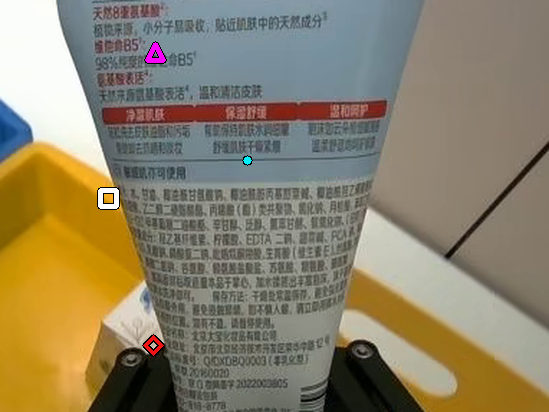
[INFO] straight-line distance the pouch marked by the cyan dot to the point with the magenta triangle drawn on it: 23mm
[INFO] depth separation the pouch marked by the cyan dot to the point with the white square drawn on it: 262mm
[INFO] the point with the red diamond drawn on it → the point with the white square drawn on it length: 123mm
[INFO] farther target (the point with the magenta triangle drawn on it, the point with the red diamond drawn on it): the point with the red diamond drawn on it
